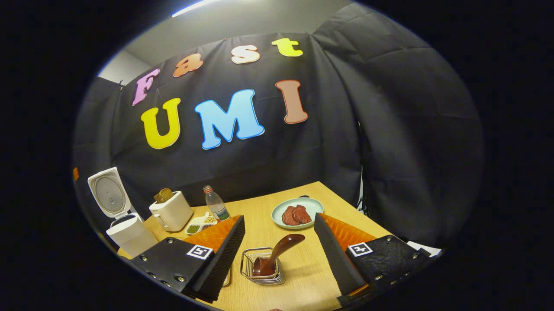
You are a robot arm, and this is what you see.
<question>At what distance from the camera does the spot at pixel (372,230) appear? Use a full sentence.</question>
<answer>Seen from the camera, the spot at pixel (372,230) lies at a depth of 28.6 cm.</answer>
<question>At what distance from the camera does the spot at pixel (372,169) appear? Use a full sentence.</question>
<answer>The spot at pixel (372,169) lies at roughly 67.7 cm from the camera.</answer>
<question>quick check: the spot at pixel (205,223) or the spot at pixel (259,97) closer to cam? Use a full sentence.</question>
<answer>The nearer to the camera, of the spot at pixel (205,223) and the spot at pixel (259,97), is the spot at pixel (205,223).</answer>
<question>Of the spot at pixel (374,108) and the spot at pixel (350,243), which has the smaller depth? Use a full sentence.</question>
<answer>Between the spot at pixel (374,108) and the spot at pixel (350,243), the one that comes first in depth is the spot at pixel (350,243).</answer>
